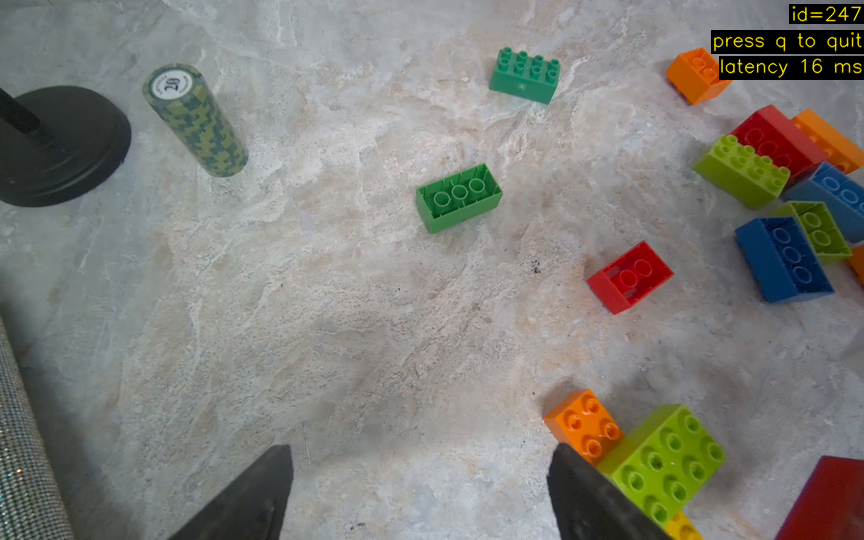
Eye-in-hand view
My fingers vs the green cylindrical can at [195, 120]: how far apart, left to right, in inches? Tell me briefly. Something like 6.2 inches to the left.
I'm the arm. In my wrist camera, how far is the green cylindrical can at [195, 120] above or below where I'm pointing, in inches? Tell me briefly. Shift 3.4 inches up to line up.
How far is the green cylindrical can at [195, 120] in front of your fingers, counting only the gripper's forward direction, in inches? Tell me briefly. 7.0 inches in the pointing direction.
